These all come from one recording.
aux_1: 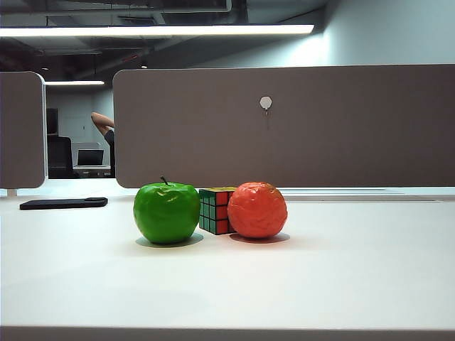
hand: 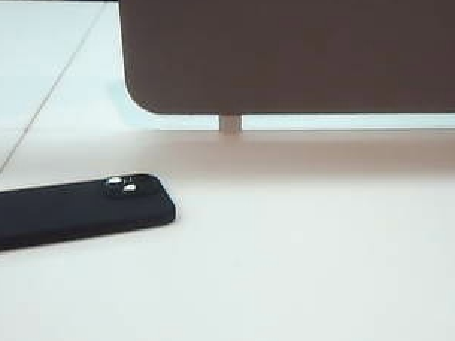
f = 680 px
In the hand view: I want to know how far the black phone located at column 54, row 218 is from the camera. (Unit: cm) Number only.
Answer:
51.1
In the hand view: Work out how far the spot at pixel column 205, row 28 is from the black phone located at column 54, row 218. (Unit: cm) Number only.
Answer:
24.8
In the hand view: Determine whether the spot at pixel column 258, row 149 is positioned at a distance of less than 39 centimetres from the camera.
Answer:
no
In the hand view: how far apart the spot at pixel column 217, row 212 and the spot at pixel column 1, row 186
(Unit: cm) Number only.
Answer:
18.2
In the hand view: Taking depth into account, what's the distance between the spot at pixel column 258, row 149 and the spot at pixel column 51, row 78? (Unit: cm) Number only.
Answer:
34.1
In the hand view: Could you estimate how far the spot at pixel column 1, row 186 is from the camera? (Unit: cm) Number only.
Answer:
58.7
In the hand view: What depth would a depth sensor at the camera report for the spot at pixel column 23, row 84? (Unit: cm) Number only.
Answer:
86.1
